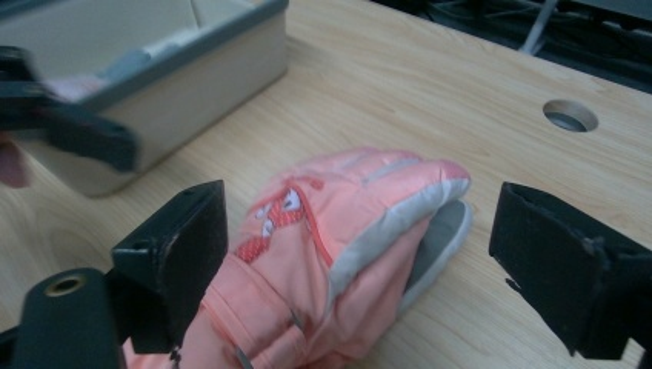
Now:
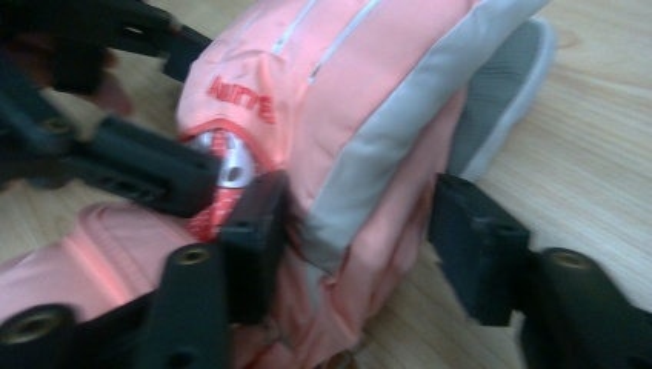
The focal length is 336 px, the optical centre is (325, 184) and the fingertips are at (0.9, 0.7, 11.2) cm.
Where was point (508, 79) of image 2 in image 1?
[447, 229]
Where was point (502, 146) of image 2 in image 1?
[442, 270]
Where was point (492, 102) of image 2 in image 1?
[439, 242]
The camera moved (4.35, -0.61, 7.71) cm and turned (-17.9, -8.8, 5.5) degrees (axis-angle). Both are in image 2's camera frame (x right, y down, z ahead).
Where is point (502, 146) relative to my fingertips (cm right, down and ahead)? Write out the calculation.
Match in image 1: (442, 270)
Lens distortion: small
Without the rotation = (442, 270) rotated by (17.9, 8.8, -5.5) degrees = (503, 151)
Shift in y = 151 − 146 = 5 px, too small to triangulate
Estimated depth ≈ 14.4 cm
Right of the camera = (x − centre x) × depth / focal length = (502 − 325) × 14.4 / 336 = 7.6 cm
Down from the camera = (y − centre y) × depth / focal length = (146 − 184) × 14.4 / 336 = -1.6 cm
Offset = (right, down, depth) − fingertips = (7.6, -1.6, 14.4) − (0.9, 0.7, 11.2) = (6.7, -2.3, 3.2) cm
Between the fingers? no
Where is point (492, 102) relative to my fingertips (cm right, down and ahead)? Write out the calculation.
Match in image 1: (439, 242)
Lens distortion: small, but the point shifts too little to triangulate reliably
Estimated depth ≈ 12.5 cm
Right of the camera = (x − centre x) × depth / focal length = (492 − 325) × 12.5 / 336 = 6.2 cm
Down from the camera = (y − centre y) × depth / focal length = (102 − 184) × 12.5 / 336 = -3.1 cm
Offset = (right, down, depth) − fingertips = (6.2, -3.1, 12.5) − (0.9, 0.7, 11.2) = (5.3, -3.8, 1.3) cm
Between the fingers? no
